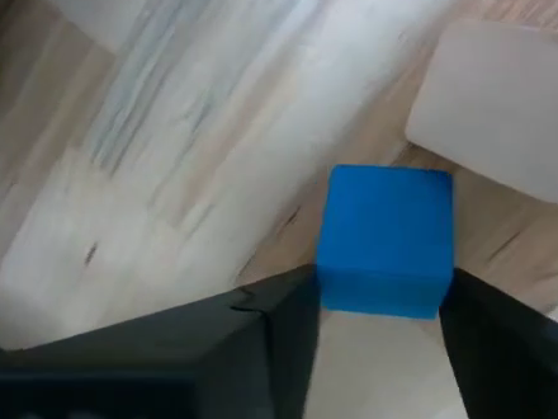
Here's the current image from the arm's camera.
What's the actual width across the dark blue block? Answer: 3.1 centimeters or so.
